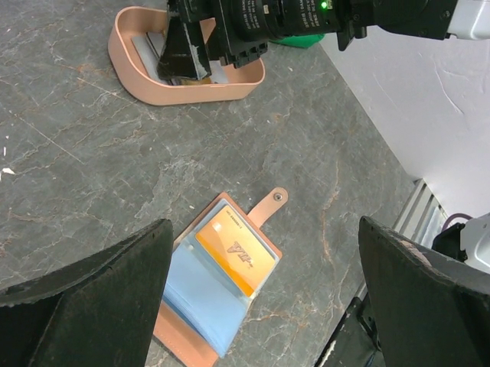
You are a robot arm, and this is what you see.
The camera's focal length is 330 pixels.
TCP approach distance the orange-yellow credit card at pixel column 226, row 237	10 centimetres.
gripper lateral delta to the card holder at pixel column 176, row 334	Left 8 centimetres.
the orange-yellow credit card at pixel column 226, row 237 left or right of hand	Left.
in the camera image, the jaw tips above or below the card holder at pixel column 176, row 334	Above.
